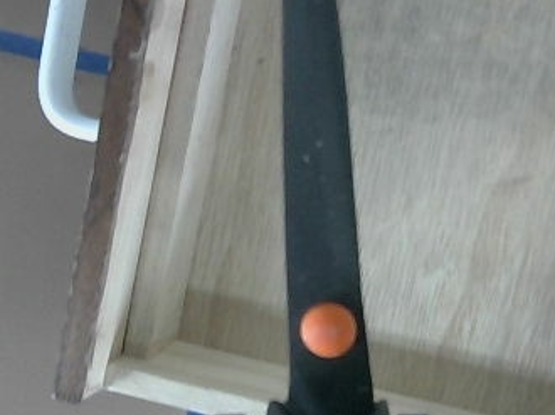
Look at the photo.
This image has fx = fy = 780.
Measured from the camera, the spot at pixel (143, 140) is 9 inches away.
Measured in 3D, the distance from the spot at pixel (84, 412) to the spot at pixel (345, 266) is 12 inches.
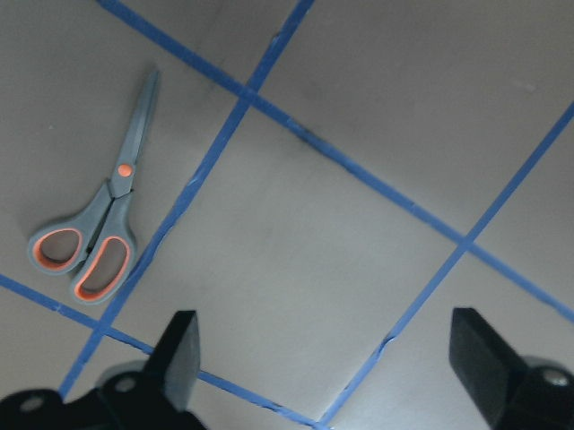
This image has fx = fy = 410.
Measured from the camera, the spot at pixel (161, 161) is 13 inches away.
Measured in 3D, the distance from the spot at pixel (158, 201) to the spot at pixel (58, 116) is 4 inches.
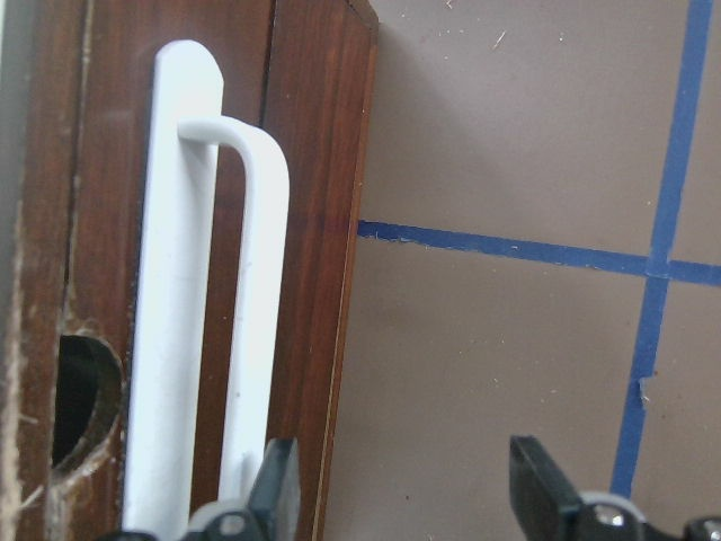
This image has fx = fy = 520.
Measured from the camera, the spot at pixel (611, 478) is 10 inches away.
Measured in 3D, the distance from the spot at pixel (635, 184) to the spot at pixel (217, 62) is 8 inches.
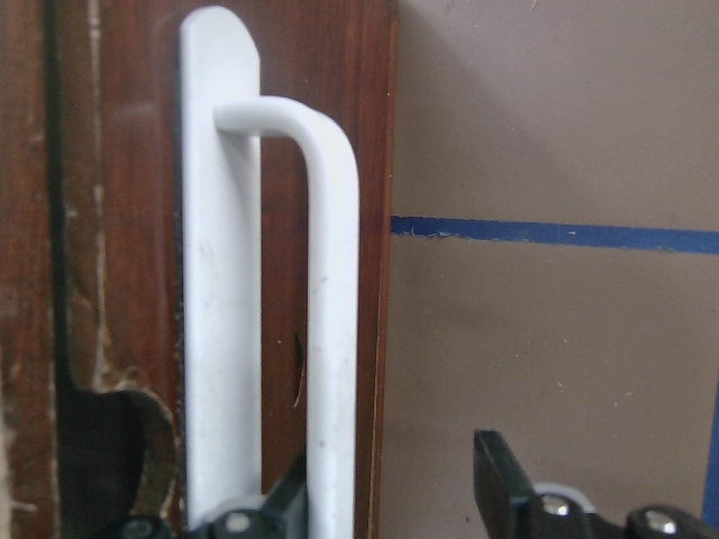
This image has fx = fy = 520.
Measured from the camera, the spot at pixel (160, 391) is 5 inches away.
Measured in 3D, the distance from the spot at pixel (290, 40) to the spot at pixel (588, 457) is 9 inches.
